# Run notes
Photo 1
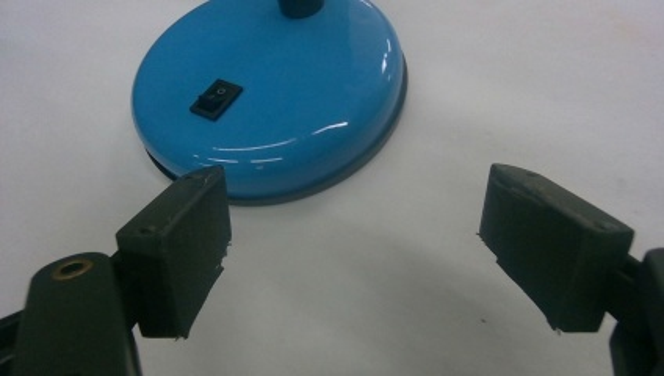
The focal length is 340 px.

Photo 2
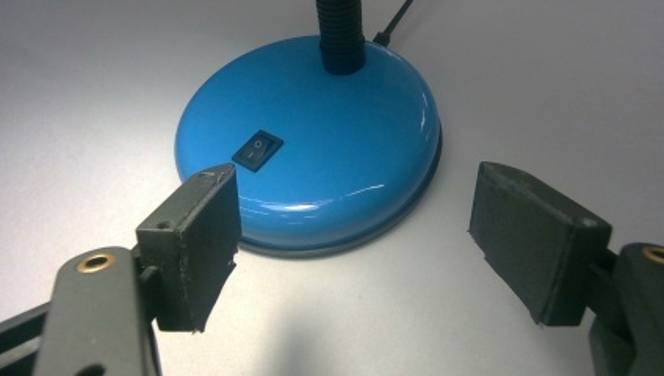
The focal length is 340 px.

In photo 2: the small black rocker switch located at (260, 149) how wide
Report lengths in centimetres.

2.1 centimetres

